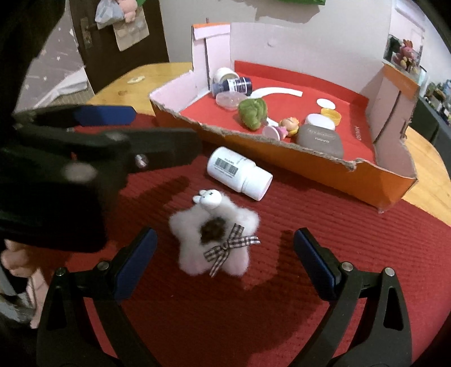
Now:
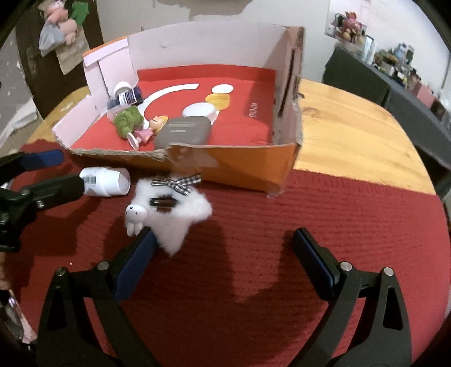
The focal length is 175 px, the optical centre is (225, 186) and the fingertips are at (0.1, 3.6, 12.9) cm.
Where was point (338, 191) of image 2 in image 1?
[412, 216]
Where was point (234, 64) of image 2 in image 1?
[333, 82]
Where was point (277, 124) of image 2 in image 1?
[376, 151]
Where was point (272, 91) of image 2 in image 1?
[365, 117]
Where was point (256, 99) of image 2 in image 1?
[356, 123]
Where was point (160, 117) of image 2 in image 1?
[294, 119]
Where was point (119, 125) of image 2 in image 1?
[248, 113]
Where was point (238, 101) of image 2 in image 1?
[344, 121]
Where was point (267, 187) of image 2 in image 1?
[382, 204]
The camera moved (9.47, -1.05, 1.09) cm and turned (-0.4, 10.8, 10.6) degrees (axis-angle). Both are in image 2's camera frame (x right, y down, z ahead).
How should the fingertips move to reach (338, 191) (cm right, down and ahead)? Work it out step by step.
Match in image 1: (412, 216)
Lens distortion: too large to triangulate
Depth: about 14.2 cm
Right of the camera: about 10.8 cm
Down from the camera: about 0.5 cm
Offset = (right, down, depth) - fingertips = (10.8, 0.5, 14.2) - (0.1, 3.6, 12.9) = (10.7, -3.1, 1.3) cm
Between the fingers? no
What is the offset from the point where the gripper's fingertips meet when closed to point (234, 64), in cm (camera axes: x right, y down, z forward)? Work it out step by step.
Match in image 1: (333, 82)
Lens distortion: too large to triangulate
Depth: about 23.0 cm
Right of the camera: about 1.4 cm
Down from the camera: about -19.5 cm
Offset = (right, down, depth) - fingertips = (1.4, -19.5, 23.0) - (0.1, 3.6, 12.9) = (1.3, -23.1, 10.1) cm
Between the fingers? no
